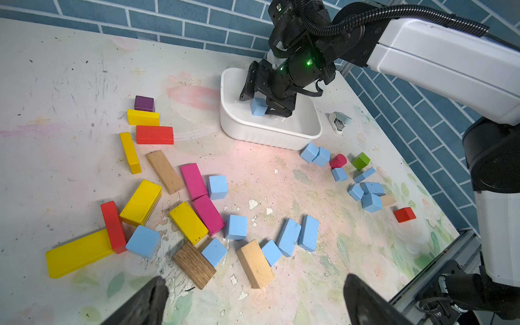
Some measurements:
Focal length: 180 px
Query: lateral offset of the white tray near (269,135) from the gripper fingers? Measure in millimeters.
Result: right by 33 mm
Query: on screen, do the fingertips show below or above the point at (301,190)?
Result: below
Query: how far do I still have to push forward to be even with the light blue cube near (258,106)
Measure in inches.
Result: ~15.0 in
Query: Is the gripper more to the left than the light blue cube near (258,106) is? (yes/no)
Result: yes
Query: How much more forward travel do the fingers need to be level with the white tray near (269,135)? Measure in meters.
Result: ~0.316 m
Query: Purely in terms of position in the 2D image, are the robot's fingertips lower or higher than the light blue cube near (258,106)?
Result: lower
